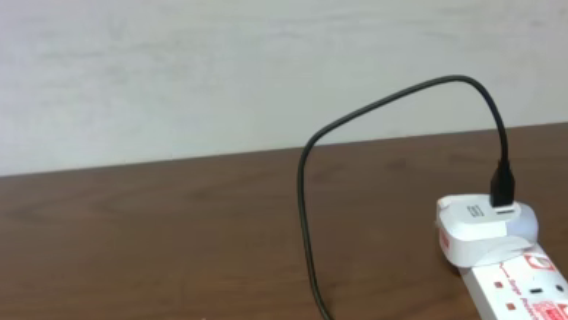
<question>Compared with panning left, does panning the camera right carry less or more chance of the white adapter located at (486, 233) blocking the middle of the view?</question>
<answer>more</answer>
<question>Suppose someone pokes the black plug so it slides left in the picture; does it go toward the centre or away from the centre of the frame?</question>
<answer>toward the centre</answer>
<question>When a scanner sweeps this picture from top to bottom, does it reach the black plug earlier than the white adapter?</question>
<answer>yes</answer>
